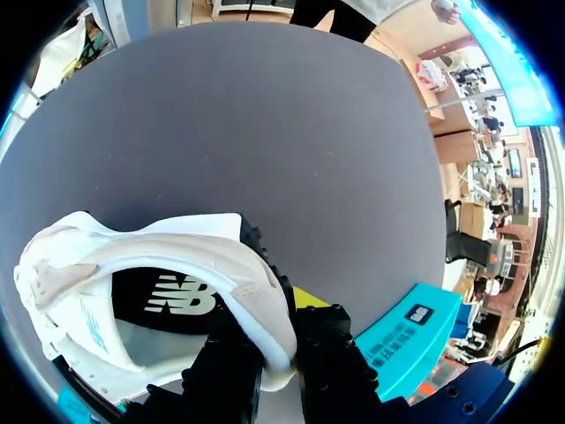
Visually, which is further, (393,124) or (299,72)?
(393,124)

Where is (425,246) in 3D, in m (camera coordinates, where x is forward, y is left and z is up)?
(0.374, -0.374, -0.079)

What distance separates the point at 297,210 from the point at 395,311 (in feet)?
1.062

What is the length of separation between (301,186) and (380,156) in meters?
0.180

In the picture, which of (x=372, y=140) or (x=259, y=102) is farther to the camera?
(x=372, y=140)

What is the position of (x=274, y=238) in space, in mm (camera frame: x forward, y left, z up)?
(228, 8, -28)

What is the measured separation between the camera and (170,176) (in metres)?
0.182

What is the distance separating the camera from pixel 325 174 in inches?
9.92

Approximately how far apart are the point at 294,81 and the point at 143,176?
0.248 metres

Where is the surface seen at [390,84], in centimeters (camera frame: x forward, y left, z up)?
(32.7, -28.2, 33.9)

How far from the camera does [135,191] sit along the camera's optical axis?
16.6 cm

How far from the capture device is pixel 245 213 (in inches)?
8.45

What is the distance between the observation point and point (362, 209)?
0.917ft

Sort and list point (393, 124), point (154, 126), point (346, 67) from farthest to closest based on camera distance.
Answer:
point (393, 124) → point (346, 67) → point (154, 126)

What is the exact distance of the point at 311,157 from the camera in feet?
0.799

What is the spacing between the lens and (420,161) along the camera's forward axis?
0.360 metres

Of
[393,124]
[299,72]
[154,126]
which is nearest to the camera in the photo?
[154,126]

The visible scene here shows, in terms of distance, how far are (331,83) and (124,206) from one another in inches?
14.24

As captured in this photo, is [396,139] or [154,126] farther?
[396,139]

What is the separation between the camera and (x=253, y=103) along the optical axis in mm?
212

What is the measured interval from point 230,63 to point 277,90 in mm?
85

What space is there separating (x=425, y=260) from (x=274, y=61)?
564mm

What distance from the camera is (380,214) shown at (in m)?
0.297
